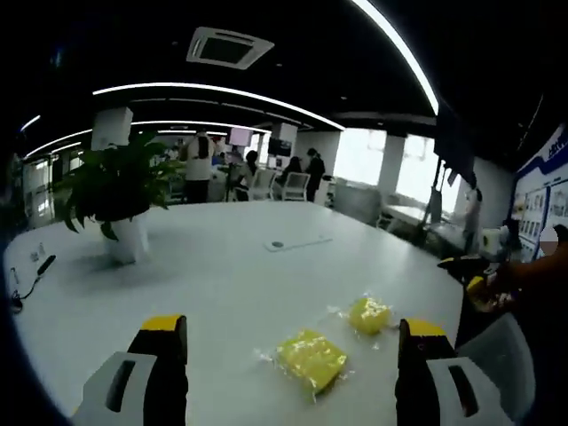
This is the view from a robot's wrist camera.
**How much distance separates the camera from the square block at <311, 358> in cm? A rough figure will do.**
approximately 21 centimeters

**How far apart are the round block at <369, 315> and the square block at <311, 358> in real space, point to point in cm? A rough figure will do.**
approximately 16 centimeters

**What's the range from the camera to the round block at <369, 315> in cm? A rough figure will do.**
approximately 31 centimeters

